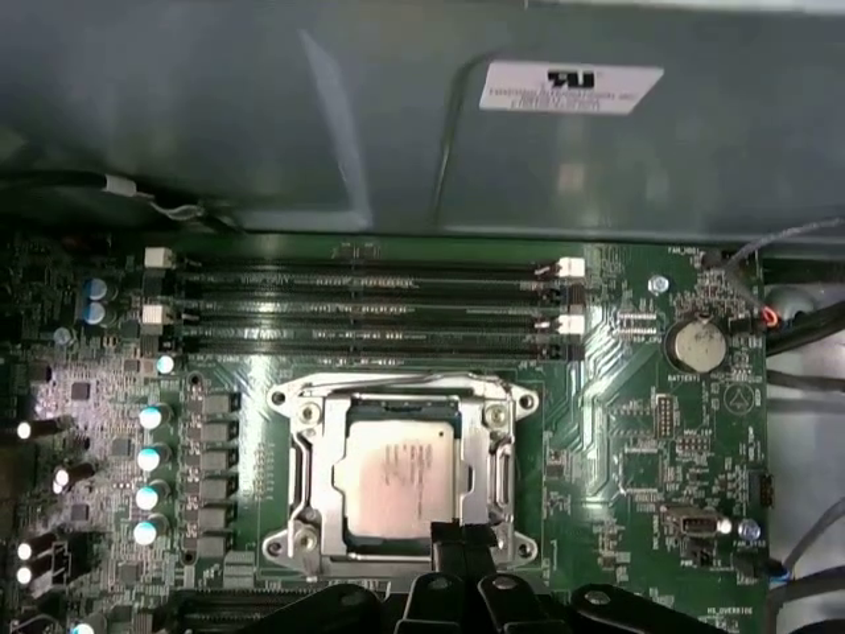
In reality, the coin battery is 23 mm wide.
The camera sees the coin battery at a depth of 198 mm.
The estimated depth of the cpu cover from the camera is 193 mm.
